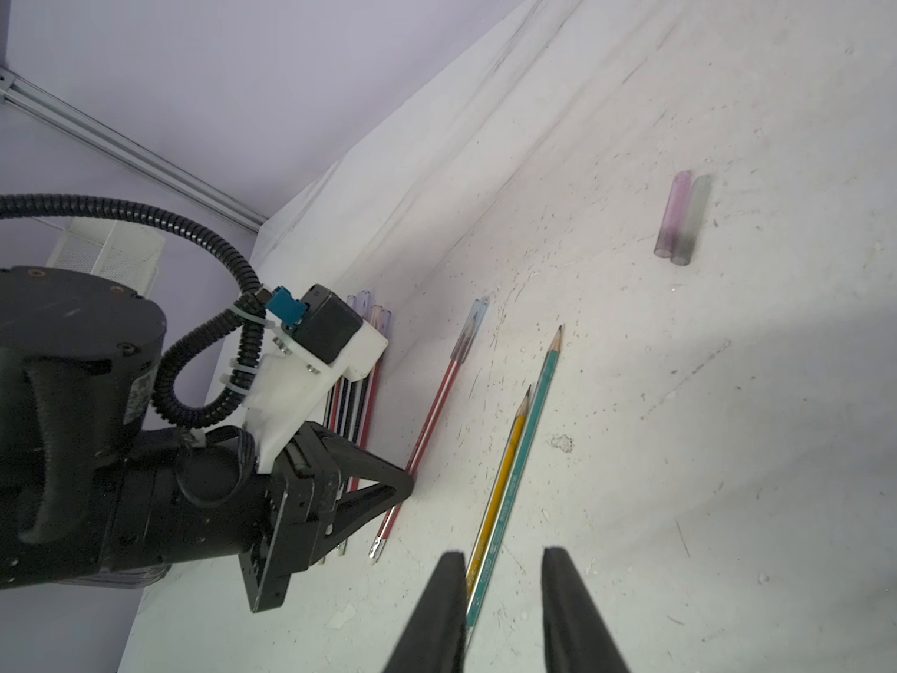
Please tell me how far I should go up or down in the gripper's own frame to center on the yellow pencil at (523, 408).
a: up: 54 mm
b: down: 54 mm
b
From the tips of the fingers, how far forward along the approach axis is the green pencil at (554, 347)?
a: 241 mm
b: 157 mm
b
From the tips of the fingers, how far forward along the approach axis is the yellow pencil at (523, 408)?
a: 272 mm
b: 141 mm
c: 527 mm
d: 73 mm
b
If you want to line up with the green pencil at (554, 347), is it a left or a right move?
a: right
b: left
a
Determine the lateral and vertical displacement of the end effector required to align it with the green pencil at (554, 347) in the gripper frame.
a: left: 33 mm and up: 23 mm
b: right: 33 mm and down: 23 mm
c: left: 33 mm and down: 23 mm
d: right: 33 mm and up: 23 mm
b
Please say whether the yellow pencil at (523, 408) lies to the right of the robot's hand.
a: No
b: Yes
b
